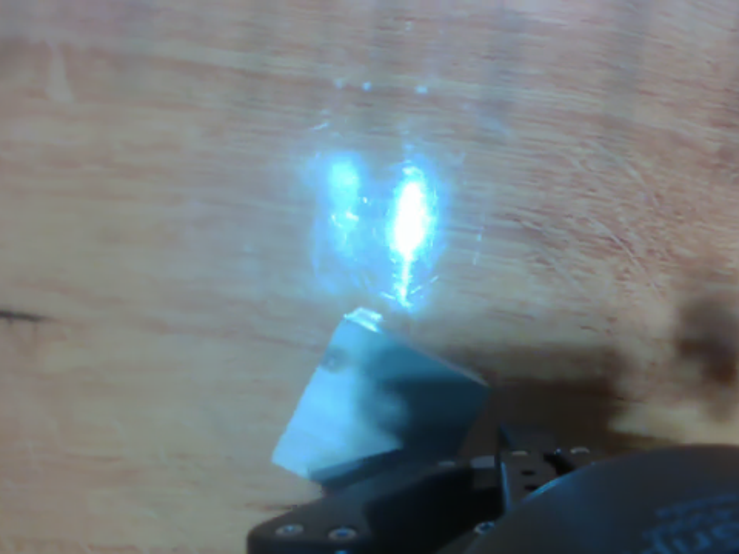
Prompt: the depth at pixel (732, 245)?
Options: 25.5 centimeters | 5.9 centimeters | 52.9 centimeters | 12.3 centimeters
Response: 25.5 centimeters

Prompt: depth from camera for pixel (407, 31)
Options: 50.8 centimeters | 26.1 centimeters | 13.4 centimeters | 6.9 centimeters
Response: 26.1 centimeters

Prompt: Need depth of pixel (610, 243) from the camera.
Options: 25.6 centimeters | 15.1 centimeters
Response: 25.6 centimeters

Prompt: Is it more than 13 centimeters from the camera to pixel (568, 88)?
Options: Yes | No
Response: Yes

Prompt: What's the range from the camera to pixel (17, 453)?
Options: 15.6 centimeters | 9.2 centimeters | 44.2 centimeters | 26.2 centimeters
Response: 26.2 centimeters

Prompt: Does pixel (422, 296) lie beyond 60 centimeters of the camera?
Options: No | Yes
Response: No

